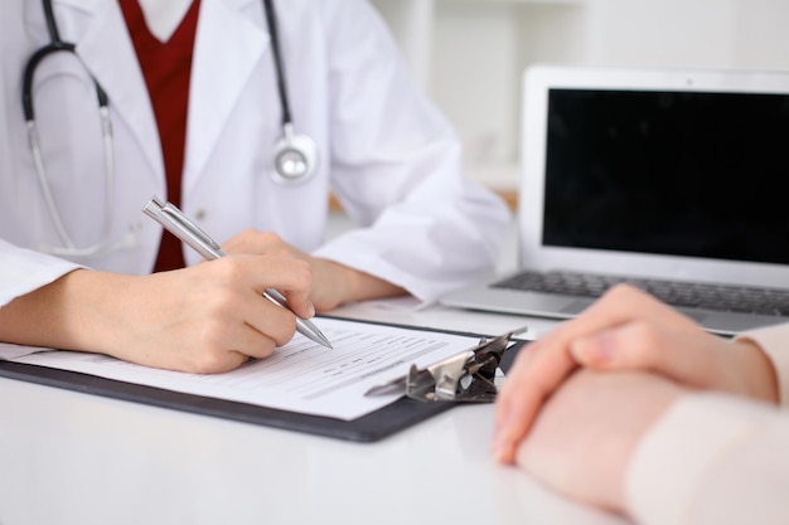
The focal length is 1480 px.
<question>I'm wondering how far the metal clip on clipboard at pixel (455, 375) is from the printed form at pixel (291, 370). Answer in inches.</question>
<answer>4.0 in</answer>
<question>What's the actual width across the stethoscope chest piece in inches?</question>
<answer>1.9 in</answer>
<question>Estimate the actual length of the printed form. Answer in inches.</question>
<answer>10.8 in</answer>
